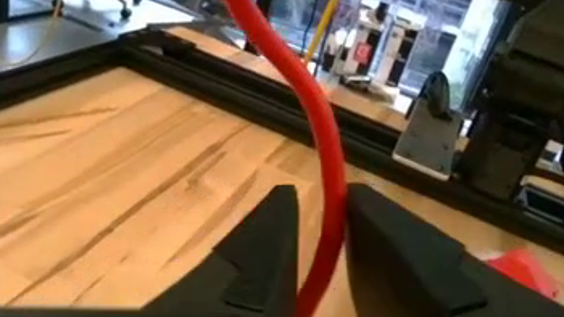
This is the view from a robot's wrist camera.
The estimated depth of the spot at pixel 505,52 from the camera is 40.0 centimeters.
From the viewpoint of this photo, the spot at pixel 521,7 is 75.0 centimeters away.
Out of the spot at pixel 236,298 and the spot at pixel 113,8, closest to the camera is the spot at pixel 236,298.
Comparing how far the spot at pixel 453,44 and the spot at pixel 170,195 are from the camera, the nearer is the spot at pixel 170,195.
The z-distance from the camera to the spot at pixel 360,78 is 310.1 centimeters.
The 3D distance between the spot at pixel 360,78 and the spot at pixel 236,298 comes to 311.5 centimeters.
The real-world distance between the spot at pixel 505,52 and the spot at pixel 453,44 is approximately 284.0 centimeters.
